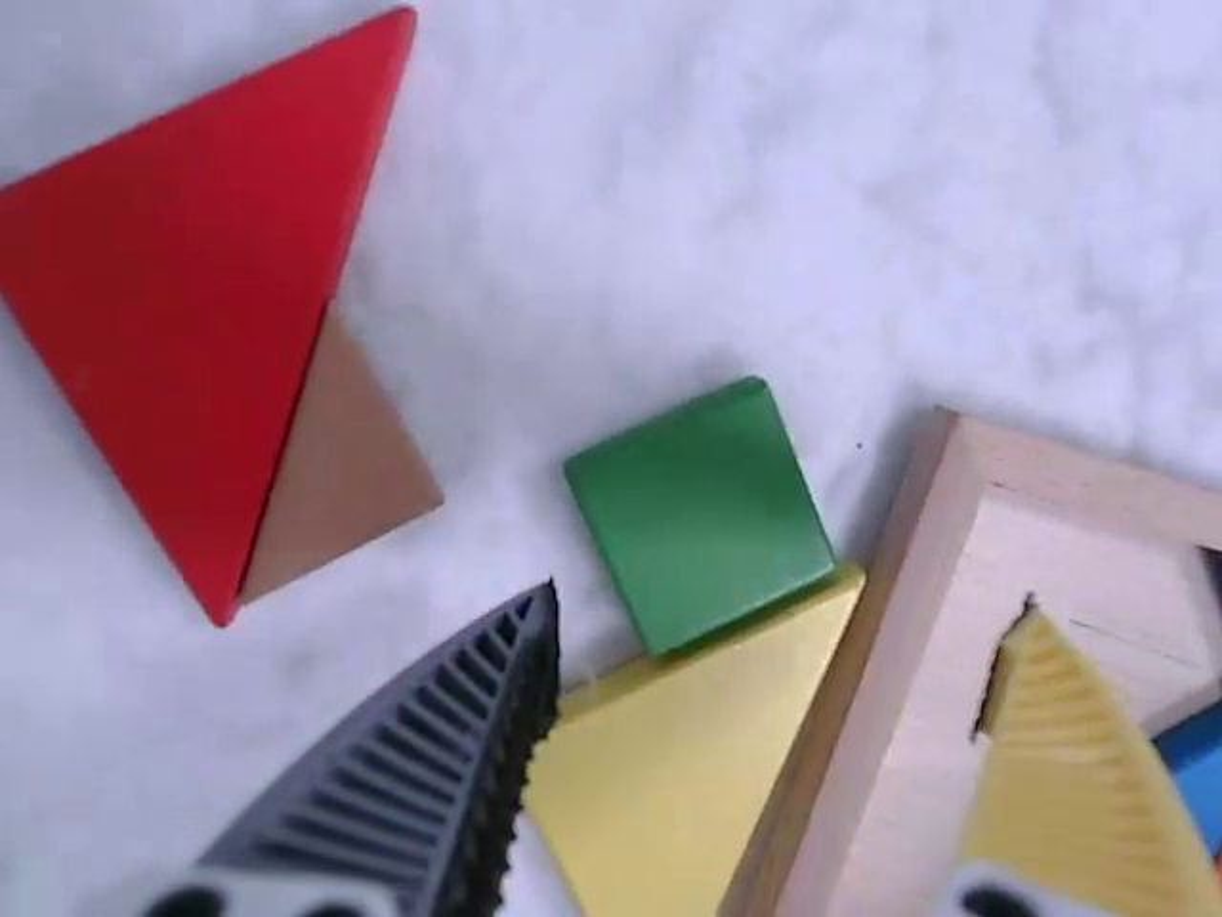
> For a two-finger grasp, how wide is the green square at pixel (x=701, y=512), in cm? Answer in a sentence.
From the image, the width of the green square at pixel (x=701, y=512) is estimated at 3.4 centimetres.
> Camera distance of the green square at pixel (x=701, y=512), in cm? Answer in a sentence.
The distance from the camera to the green square at pixel (x=701, y=512) is 13.7 centimetres.
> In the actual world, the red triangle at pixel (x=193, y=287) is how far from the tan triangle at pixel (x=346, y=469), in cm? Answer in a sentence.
The distance from the red triangle at pixel (x=193, y=287) to the tan triangle at pixel (x=346, y=469) is 3.2 centimetres.
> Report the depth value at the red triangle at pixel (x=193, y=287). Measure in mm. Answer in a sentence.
The z-distance from the camera to the red triangle at pixel (x=193, y=287) is 119 millimetres.
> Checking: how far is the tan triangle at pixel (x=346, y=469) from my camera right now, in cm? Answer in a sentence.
The distance between the lens and the tan triangle at pixel (x=346, y=469) is 12.8 centimetres.
